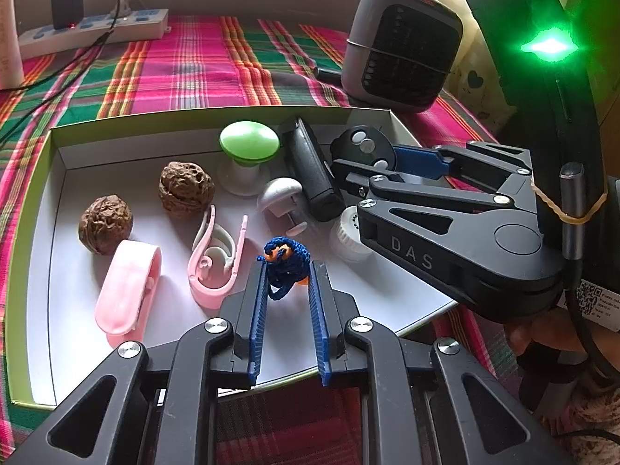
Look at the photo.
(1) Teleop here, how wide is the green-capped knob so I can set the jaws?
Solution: 32 millimetres.
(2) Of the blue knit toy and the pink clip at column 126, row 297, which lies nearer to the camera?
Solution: The pink clip.
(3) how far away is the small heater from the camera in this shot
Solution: 219 millimetres.
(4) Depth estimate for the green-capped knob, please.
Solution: 151 millimetres.
